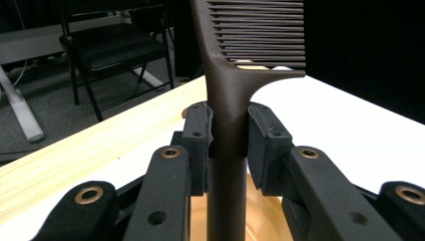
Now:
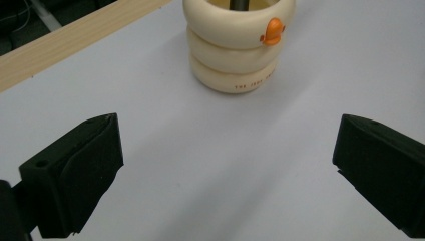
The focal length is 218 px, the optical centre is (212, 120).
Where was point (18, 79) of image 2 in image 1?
out of view
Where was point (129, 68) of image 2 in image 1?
out of view
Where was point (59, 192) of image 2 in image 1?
on the gripper
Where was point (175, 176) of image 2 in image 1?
out of view
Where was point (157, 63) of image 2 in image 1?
out of view
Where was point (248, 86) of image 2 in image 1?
out of view
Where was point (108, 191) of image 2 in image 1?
out of view
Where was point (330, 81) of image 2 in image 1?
out of view
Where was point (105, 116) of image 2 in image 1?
on the gripper
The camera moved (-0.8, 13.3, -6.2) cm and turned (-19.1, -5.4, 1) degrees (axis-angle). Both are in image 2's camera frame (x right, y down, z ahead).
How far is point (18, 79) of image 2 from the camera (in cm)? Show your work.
In image 1: out of view, so can't triangulate
Estimated depth ≈ 29.5 cm
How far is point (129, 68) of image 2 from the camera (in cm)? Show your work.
In image 1: out of view, so can't triangulate
Estimated depth ≈ 27.6 cm
